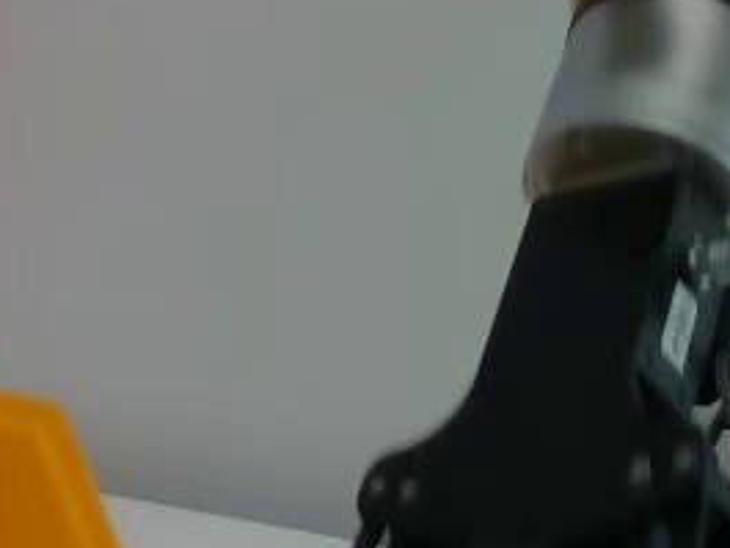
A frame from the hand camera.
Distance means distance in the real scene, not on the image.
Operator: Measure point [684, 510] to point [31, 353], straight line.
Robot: Estimated: 57.0 centimeters.
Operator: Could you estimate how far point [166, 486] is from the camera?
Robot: 88.2 centimeters or so.
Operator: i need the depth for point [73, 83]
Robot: Somewhere near 86.4 centimeters.
